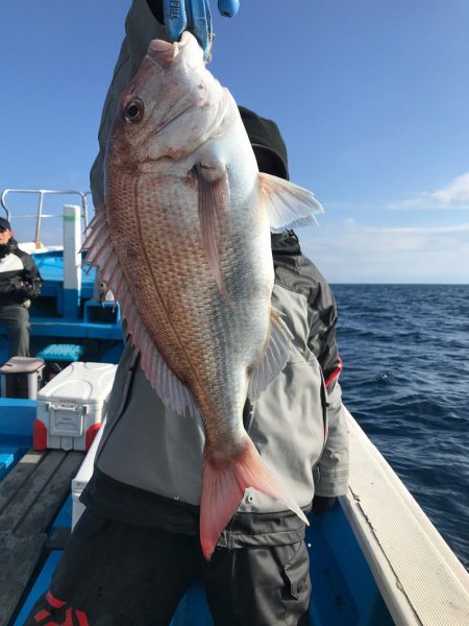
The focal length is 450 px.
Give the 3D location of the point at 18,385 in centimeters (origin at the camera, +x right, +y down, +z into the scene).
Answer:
(-225, 75, 466)

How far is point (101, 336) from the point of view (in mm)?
6312

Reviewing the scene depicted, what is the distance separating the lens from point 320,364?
201 cm

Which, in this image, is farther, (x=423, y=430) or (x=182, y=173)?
(x=423, y=430)

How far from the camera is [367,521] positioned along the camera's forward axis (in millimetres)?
2254

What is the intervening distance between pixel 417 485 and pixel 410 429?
2269mm

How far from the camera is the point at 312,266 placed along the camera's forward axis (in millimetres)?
2012

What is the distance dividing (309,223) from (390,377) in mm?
11422

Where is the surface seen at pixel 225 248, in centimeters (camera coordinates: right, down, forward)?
(-2, -17, 122)

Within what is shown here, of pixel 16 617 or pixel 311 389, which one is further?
pixel 16 617

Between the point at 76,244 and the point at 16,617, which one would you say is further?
the point at 76,244

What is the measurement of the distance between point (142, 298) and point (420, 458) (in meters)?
6.59

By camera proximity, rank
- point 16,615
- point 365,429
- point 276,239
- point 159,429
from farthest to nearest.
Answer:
point 365,429 → point 16,615 → point 276,239 → point 159,429

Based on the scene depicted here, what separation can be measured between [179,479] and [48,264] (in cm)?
906

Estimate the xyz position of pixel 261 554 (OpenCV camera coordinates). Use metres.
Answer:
(0.09, 0.83, 1.55)

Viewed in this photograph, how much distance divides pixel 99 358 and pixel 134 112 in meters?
5.67

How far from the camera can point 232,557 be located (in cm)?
153

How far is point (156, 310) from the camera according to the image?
1276 millimetres

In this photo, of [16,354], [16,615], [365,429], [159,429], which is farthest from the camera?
[365,429]

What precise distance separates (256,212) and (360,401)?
30.1ft

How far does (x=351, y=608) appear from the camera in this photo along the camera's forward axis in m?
2.32

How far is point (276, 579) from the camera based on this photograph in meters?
1.56

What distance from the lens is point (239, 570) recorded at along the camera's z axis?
1.53 meters
